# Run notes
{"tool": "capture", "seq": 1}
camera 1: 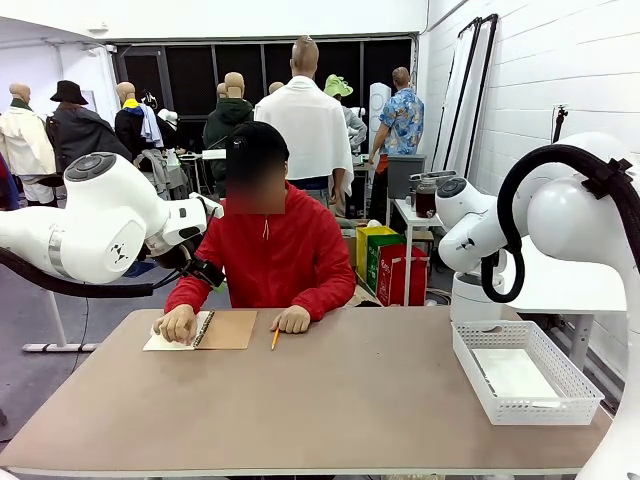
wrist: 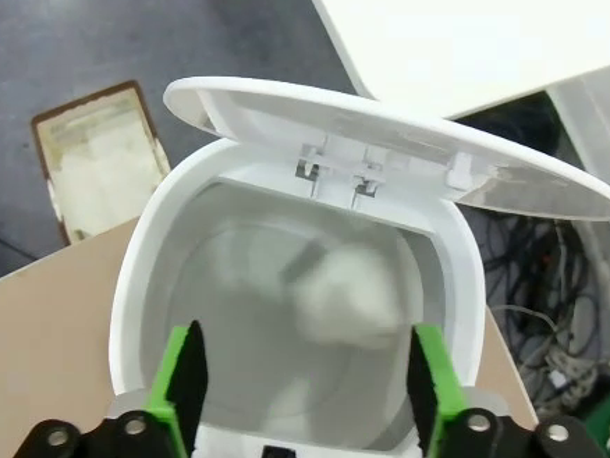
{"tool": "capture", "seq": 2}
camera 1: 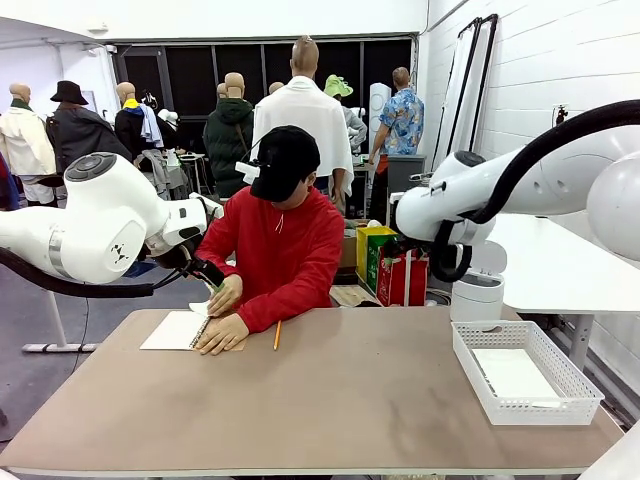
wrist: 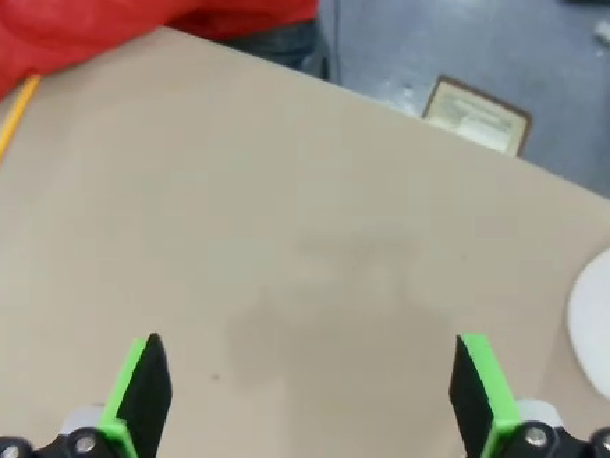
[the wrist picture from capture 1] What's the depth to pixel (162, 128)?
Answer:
119.2 cm
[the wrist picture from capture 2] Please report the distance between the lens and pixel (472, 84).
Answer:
133.9 cm
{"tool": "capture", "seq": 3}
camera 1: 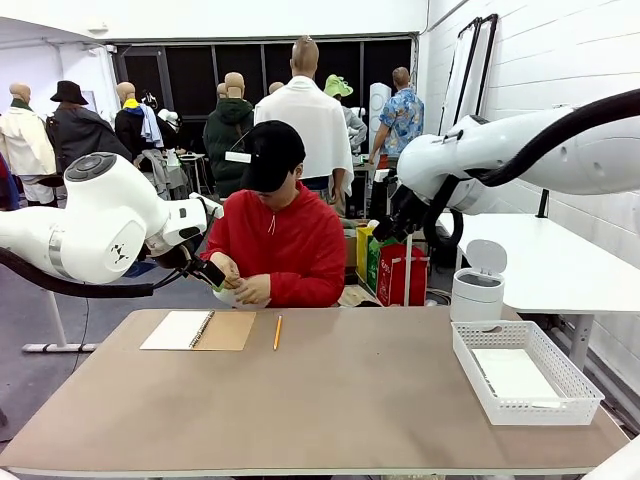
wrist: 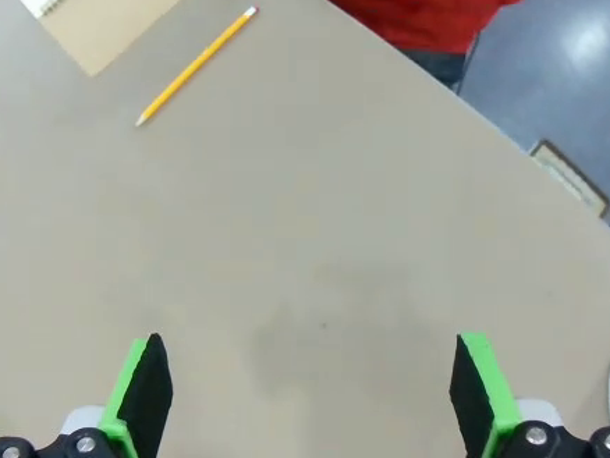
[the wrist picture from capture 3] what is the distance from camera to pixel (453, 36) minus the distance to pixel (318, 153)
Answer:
20.8 cm
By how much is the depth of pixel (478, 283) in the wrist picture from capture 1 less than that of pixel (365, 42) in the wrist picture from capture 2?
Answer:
118.9 cm
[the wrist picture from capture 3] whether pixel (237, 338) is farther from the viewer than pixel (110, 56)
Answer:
Nope
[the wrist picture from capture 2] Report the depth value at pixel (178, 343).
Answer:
37.7 cm
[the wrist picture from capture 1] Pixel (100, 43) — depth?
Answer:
120.7 cm
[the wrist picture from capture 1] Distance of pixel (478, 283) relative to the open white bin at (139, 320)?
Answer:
12.3 cm
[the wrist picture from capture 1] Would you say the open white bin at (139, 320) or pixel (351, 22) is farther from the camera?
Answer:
Pixel (351, 22)
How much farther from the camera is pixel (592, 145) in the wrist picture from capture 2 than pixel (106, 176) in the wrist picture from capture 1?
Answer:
27.7 cm
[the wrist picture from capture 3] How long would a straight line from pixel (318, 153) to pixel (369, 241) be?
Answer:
9.6 cm
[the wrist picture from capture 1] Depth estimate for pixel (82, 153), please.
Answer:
101.1 cm
